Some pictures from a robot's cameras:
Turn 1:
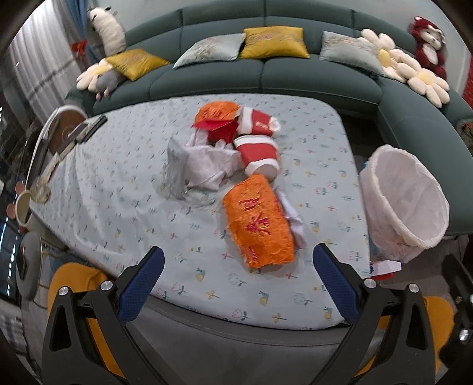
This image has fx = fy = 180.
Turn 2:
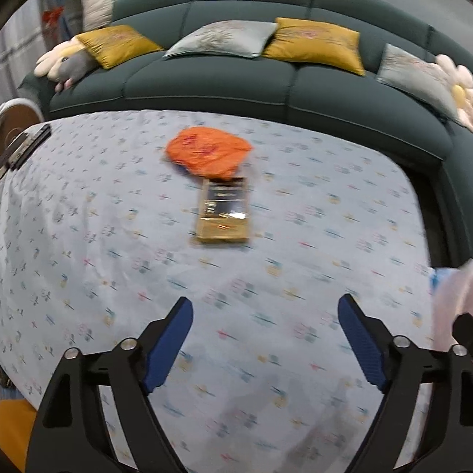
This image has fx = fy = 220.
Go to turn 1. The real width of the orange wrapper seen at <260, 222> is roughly 3 in.
